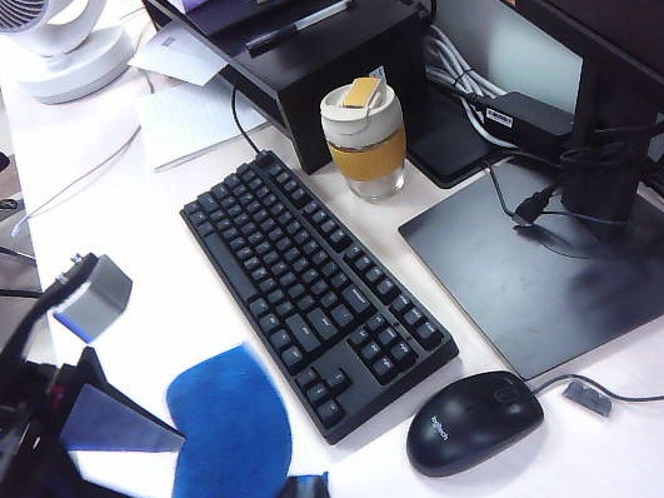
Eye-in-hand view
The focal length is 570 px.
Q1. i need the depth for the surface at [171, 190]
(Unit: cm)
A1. 76.4

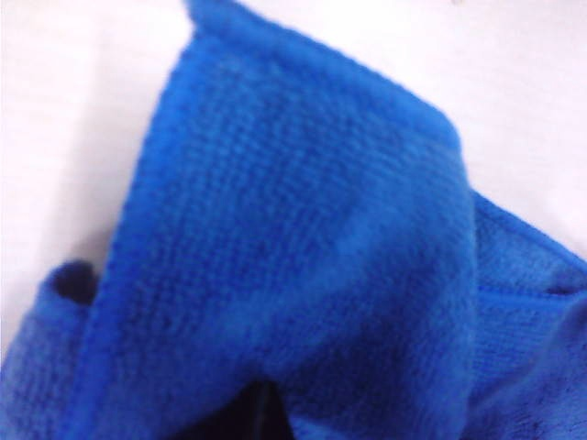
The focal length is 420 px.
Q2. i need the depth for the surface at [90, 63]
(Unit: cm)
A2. 7.1

